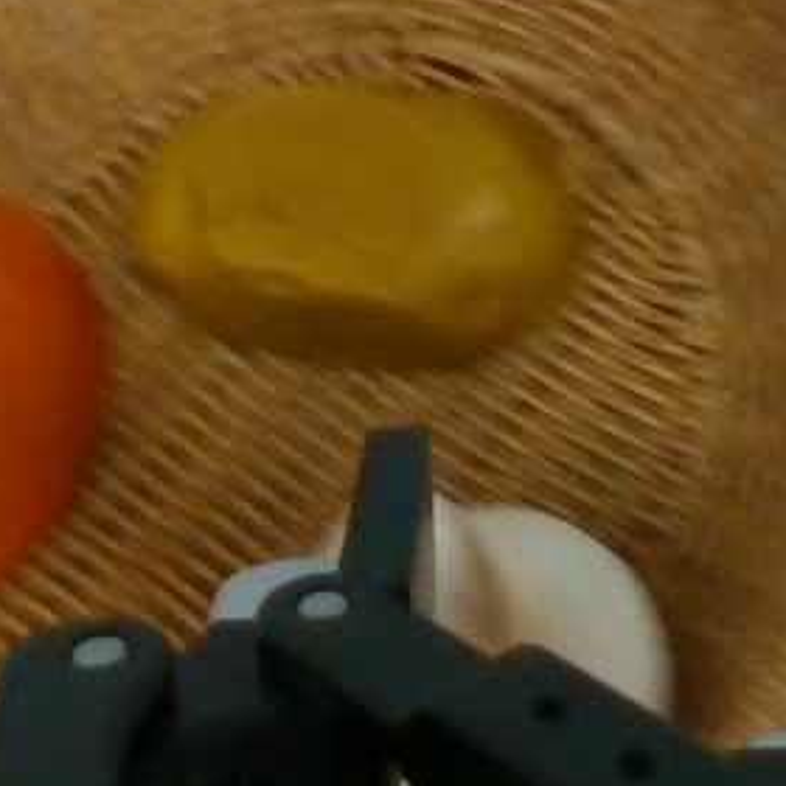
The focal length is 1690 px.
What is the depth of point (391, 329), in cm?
32.3
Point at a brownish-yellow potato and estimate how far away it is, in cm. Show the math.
Pixel: (332, 223)
Edge pixels: (139, 207), (575, 244)
Apparent size = sqrt((575 - 139)^2 + (244 - 207)^2) = 438 px
Physical size: about 8.5 cm
Depth = focal length * physical size / apparent size = 1690 * 8.5 / 438 = 32.8 cm
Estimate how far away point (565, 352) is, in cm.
35.9
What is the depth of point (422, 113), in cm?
31.9
